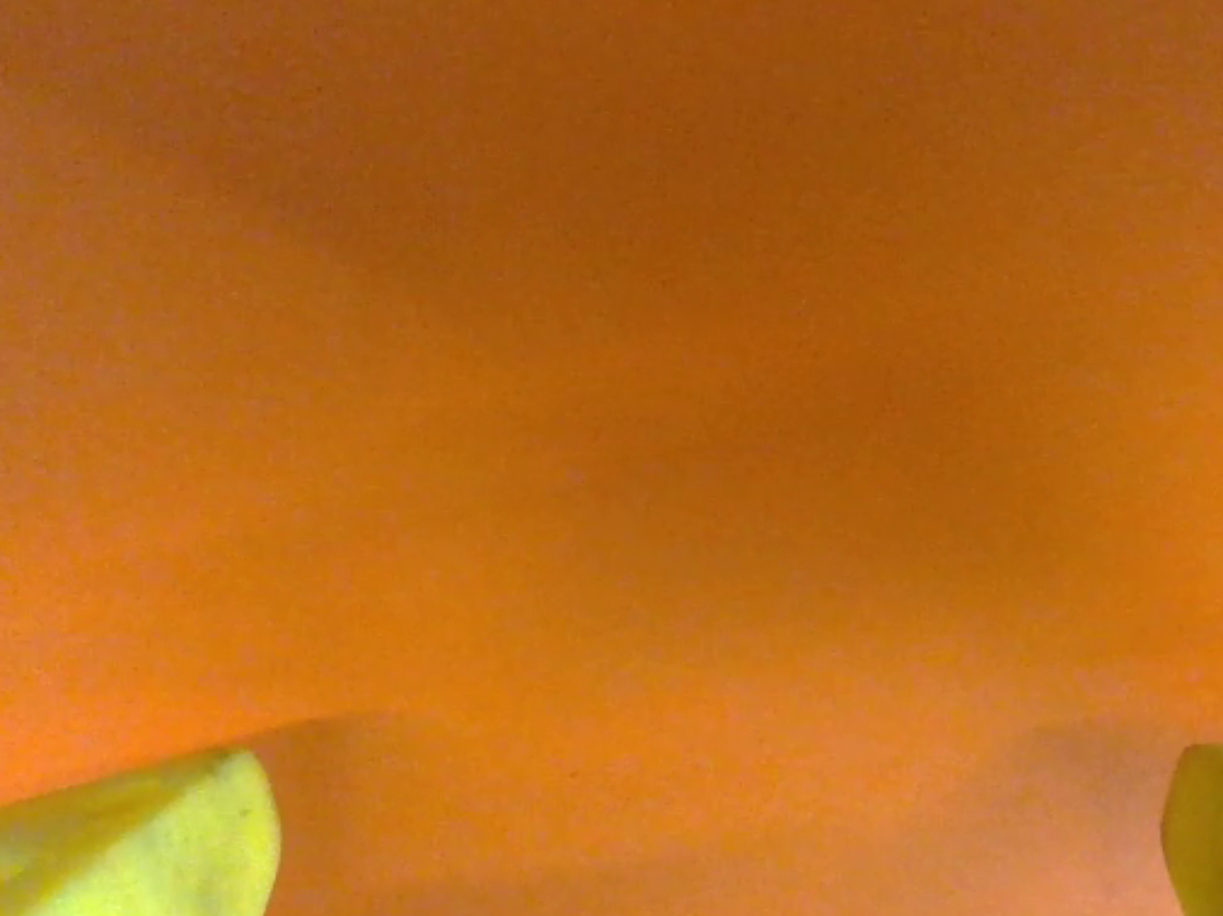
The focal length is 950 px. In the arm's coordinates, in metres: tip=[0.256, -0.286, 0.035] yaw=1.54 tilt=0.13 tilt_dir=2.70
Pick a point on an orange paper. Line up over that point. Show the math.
Orange paper: at (702, 349)
Going straight down, the gripper lands at: (709, 693)
Offset right in the image ≈ 0.000 m
Offset up in the image ≈ 0.042 m
Image right, in the arm's axes = (cos(yaw), sin(yaw)) = (cos(1.54), sin(1.54)) = (0.031, 1.000)
Image up, in the arm's axes = (-sin(yaw), cos(yaw)) = (-1.000, 0.031)
Move = offset right × image right + offset up × image up = 0.000 × (0.031, 1.000) + 0.042 × (-1.000, 0.031) = (-0.042, 0.001) m
New position = tip + move = (0.256, -0.286) + (-0.042, 0.001) = (0.214, -0.285) m
Distance to move = √((-0.042)² + 0.001²) = 0.042 m
Lined up to begin with (within 0.02 m)? 0.042 ≥ 0.02, so no
